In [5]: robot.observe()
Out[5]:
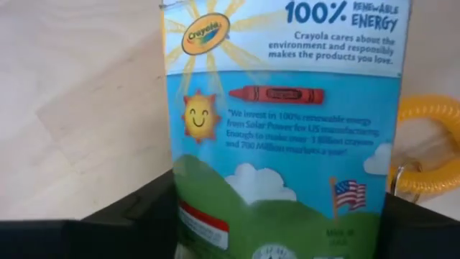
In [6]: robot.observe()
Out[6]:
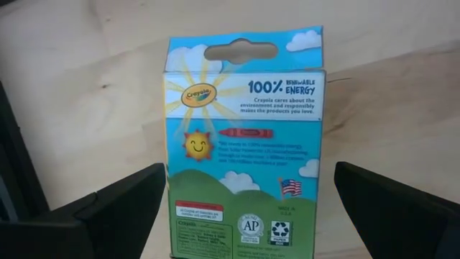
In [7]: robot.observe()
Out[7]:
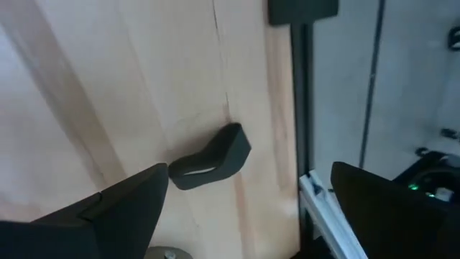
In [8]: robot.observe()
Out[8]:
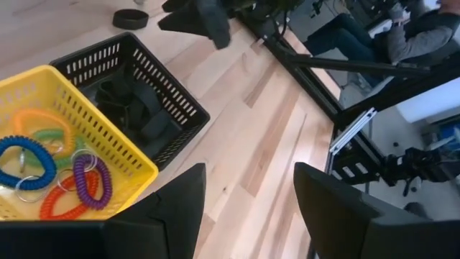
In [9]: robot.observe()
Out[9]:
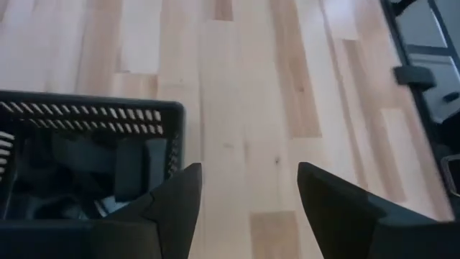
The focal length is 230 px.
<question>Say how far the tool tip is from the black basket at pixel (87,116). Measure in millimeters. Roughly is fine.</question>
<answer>roughly 152 mm</answer>
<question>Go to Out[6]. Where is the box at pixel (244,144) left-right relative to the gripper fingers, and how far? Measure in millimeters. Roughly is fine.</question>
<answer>left: 5 mm</answer>
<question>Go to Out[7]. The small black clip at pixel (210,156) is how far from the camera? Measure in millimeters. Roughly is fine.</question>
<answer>roughly 149 mm</answer>
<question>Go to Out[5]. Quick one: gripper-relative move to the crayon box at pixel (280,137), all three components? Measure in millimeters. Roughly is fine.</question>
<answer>right: 3 mm, up: 34 mm and back: 41 mm</answer>
